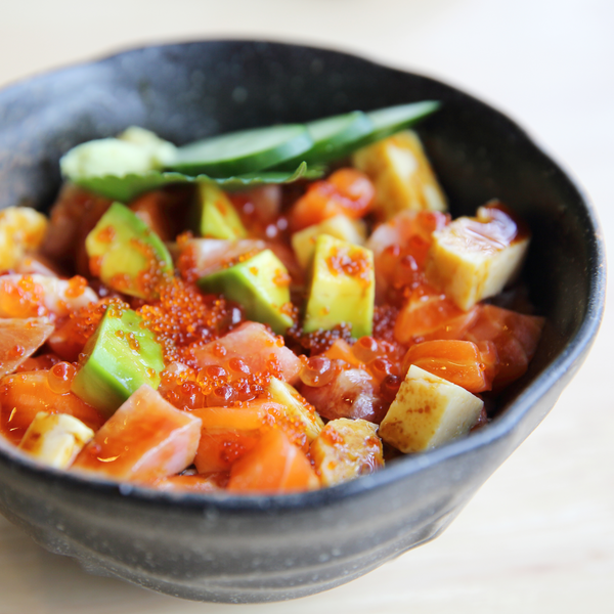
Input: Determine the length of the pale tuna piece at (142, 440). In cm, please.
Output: Roughly 2.9 centimeters.
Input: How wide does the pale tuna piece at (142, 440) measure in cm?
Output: Something like 1.8 centimeters.
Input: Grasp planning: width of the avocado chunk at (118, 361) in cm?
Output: Best guess: 1.9 centimeters.
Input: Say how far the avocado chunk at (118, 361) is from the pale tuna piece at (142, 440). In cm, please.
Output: About 2.4 centimeters apart.
